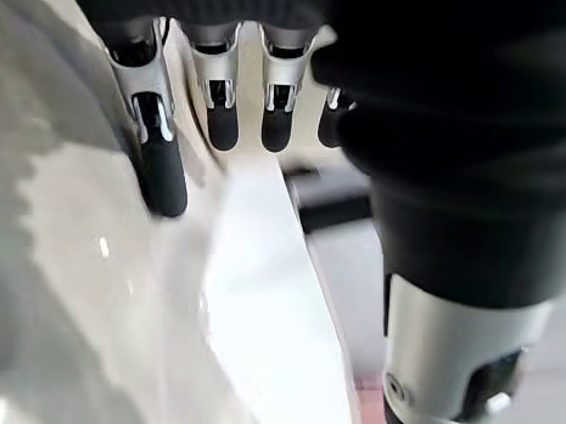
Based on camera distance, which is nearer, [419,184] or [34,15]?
[419,184]

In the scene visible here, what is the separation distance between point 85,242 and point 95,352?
31 mm

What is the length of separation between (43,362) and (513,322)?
4.08 inches

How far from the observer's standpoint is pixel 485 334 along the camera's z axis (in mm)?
78

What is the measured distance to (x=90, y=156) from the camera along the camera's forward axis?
11.9 cm

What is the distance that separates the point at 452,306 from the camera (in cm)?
7.6

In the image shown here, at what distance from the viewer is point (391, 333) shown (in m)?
0.110

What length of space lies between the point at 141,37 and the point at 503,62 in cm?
9.1

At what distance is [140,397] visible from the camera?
0.121 metres

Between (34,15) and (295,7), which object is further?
(34,15)

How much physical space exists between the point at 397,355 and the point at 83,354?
0.082m

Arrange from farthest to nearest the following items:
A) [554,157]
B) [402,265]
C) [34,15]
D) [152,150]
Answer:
[152,150]
[34,15]
[402,265]
[554,157]

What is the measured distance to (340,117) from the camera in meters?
0.068

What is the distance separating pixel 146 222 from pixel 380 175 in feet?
0.344

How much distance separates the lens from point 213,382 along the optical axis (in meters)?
0.166

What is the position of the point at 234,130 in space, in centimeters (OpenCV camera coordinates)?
(-2.3, -3.9, 17.9)

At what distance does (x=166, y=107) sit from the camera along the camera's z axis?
128 mm

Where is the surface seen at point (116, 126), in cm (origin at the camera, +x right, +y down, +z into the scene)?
(-6.0, -3.1, 13.6)

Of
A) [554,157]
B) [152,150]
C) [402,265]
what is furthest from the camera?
[152,150]

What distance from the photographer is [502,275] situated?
0.067 m

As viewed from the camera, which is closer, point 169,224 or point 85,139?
point 85,139

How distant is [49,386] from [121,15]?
0.085m

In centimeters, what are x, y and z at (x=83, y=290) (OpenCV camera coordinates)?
(-5.5, 2.2, 10.4)
